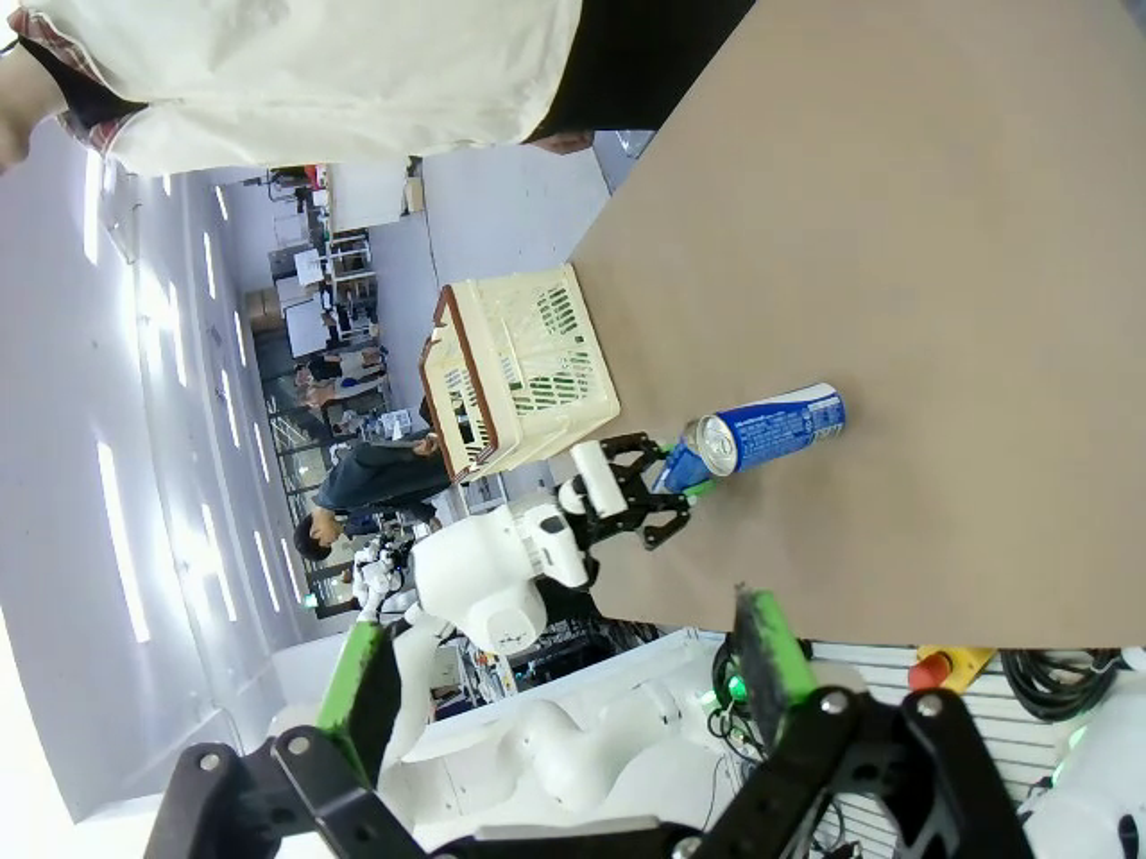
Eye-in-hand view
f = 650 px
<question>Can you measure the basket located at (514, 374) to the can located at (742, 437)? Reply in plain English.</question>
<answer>Roughly 17.9 inches in a straight line.</answer>
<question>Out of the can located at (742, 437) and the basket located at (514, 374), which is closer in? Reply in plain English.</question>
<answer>The can, by the look of it.</answer>
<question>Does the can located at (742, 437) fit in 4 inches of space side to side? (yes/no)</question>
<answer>yes</answer>
